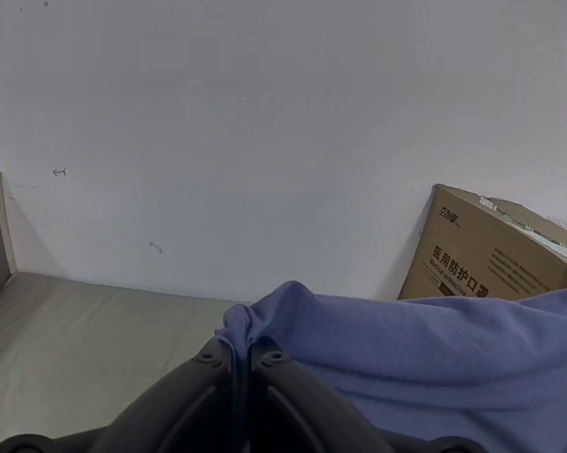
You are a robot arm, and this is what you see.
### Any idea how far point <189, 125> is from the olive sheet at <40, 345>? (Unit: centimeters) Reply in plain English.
Taking depth into account, point <189, 125> and the olive sheet at <40, 345> are 75.2 centimeters apart.

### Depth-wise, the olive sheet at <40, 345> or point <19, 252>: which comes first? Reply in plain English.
Comparing the olive sheet at <40, 345> with point <19, 252>, the nearer to the camera is the olive sheet at <40, 345>.

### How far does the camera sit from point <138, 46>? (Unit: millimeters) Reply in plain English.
The distance from the camera to point <138, 46> is 660 millimeters.

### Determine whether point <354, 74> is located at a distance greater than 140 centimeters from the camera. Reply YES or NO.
NO

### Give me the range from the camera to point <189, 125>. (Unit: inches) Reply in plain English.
Point <189, 125> has a depth from the camera of 30.6 inches.

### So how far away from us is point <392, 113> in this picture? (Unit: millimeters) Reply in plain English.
Looking through the camera, point <392, 113> is about 855 millimeters away.

